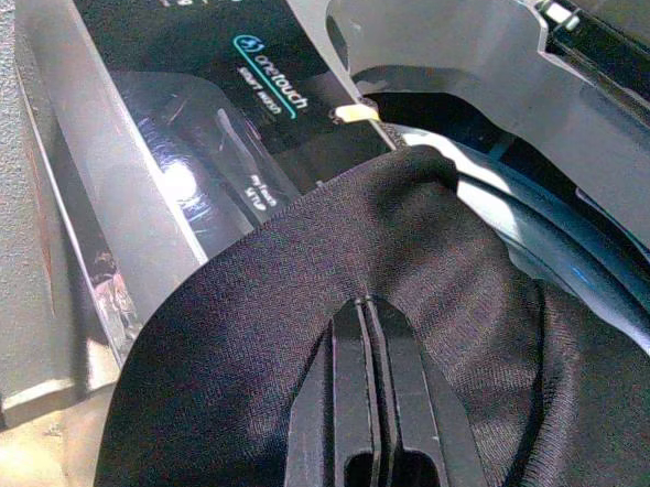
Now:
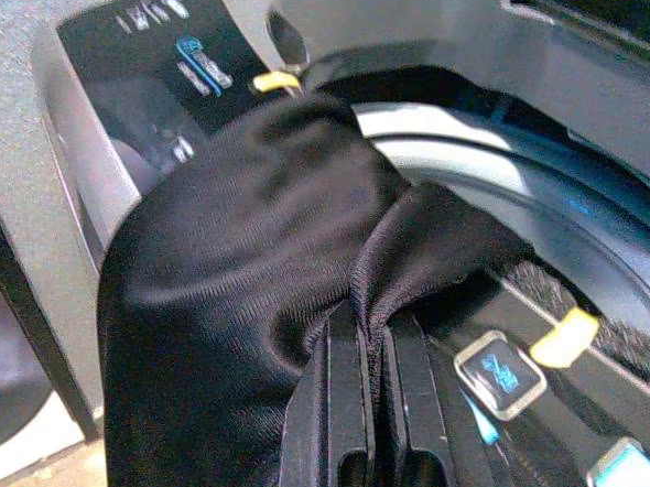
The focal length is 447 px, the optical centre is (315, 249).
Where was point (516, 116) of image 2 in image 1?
[516, 158]
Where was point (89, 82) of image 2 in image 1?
[115, 66]
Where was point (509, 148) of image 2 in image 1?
[509, 191]
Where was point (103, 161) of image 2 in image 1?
[144, 185]
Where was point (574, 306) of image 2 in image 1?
out of view
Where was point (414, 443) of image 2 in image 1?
on the gripper
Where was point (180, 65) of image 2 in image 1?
[241, 70]
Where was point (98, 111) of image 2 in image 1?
[136, 112]
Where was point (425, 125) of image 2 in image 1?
hidden
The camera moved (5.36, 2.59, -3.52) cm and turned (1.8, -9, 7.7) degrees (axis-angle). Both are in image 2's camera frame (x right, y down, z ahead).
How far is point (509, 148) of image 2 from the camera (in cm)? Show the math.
Match in image 1: (509, 191)
Lens distortion: small
With the camera's turn undone = (509, 191) rotated by (-1.8, 9, -7.7) degrees = (588, 168)
Disparity in x = 588 - 509 = 79 px
Pixels from centre = 588 - 315 = 273 px
Depth = (focal length * move right - pixels from centre * move ahead) / disparity = (447 * 5.36 - 273 * (-3.52)) / 79 = (2395.92 - (-960.96)) / 79 = 3356.88 / 79 = 42.5 cm
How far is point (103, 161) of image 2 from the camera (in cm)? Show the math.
Match in image 1: (144, 185)
Lens distortion: small
With the camera's turn undone = (144, 185) rotated by (-1.8, 9, -7.7) degrees = (215, 220)
Disparity in x = 215 - 103 = 112 px
Pixels from centre = 215 - 315 = -100 px
Depth = (focal length * move right - pixels from centre * move ahead) / disparity = (447 * 5.36 - (-100) * (-3.52)) / 112 = (2395.92 - 352) / 112 = 2043.92 / 112 = 18.2 cm
